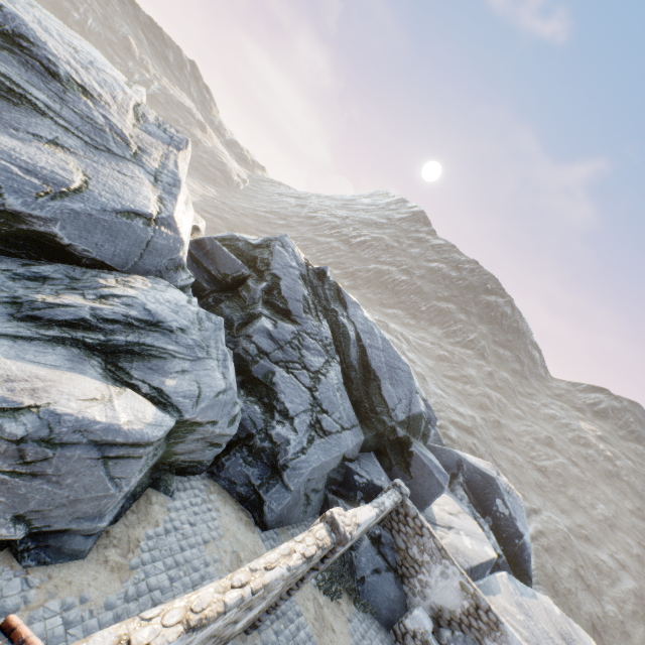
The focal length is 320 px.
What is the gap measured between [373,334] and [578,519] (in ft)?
159

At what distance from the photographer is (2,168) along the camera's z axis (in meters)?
7.20

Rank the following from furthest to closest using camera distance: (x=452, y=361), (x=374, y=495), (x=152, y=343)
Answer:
1. (x=452, y=361)
2. (x=374, y=495)
3. (x=152, y=343)

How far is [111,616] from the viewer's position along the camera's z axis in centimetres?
568

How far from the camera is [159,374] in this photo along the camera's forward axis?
25.8 ft

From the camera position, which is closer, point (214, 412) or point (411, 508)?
point (214, 412)

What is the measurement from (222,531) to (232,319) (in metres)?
7.59

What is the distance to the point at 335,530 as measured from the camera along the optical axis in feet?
22.8

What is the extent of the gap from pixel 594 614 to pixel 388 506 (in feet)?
115

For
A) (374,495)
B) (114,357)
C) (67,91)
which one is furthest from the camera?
(374,495)

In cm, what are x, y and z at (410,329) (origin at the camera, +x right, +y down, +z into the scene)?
(2013, 150, 7362)

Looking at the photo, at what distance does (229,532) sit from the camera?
8.94 metres

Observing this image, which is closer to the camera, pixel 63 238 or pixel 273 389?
pixel 63 238

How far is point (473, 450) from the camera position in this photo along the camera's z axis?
126ft

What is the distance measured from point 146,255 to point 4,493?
703 centimetres

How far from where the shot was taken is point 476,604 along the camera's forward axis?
414 inches

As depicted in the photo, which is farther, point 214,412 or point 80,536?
point 214,412

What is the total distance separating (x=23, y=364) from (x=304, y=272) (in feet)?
39.4

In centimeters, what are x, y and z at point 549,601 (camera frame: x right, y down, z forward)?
(1069, 1310, 1516)

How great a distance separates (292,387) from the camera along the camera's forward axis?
11781mm

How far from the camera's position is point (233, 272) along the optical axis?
49.3 ft

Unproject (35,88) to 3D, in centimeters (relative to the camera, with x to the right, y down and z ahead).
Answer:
(-833, -681, 938)

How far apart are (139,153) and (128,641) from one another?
13.2 metres
